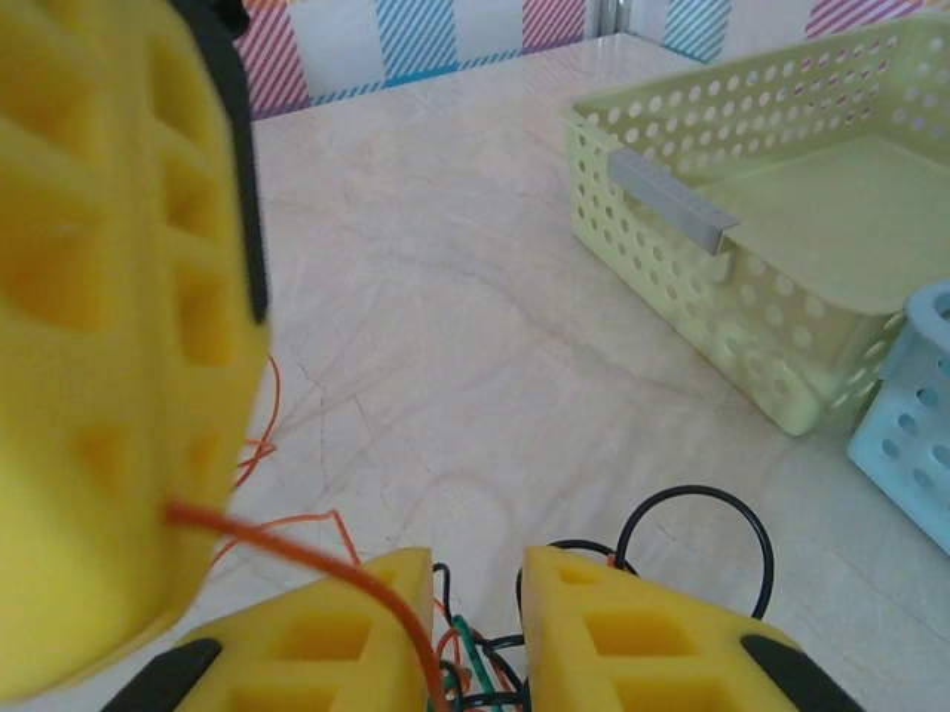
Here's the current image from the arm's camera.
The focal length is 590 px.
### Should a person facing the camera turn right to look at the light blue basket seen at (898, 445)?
no

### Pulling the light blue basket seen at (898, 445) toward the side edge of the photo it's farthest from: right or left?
left

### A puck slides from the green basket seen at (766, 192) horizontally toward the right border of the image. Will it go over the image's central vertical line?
no

